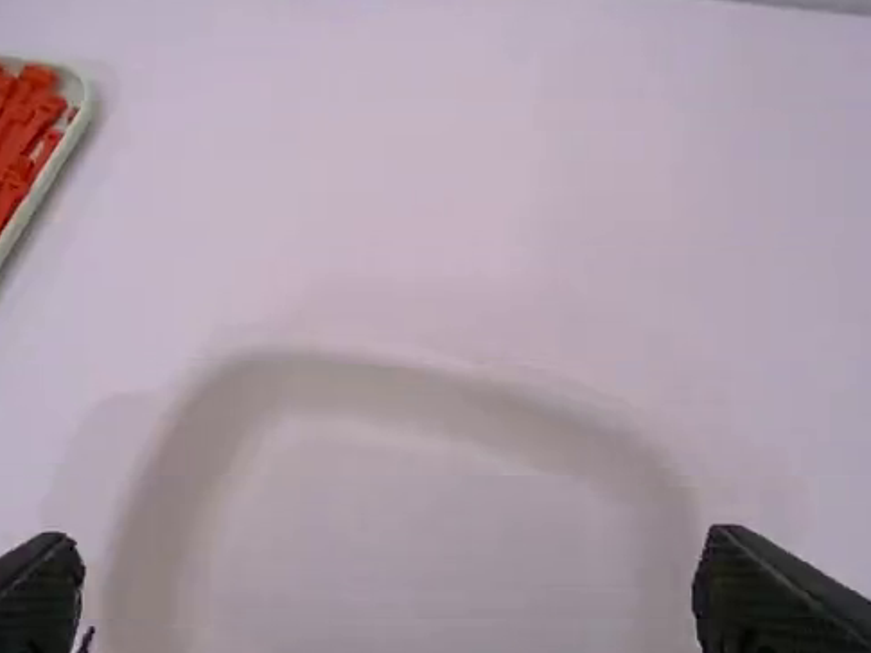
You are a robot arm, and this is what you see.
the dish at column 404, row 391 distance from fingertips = 16.8 centimeters
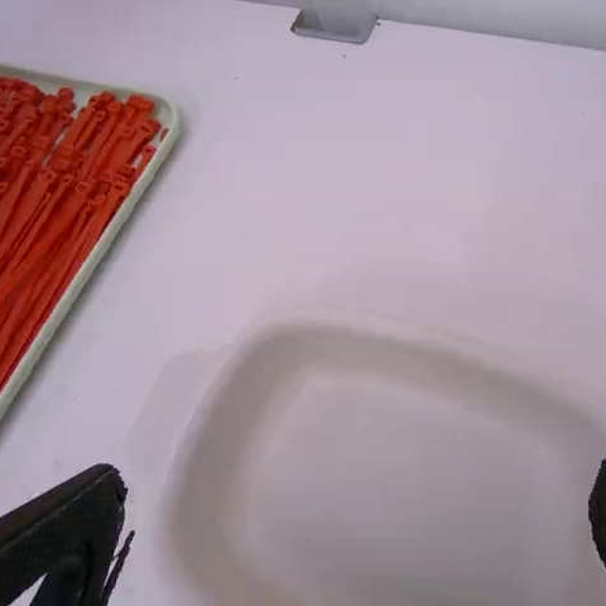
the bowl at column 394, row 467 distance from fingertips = 15.0 centimeters
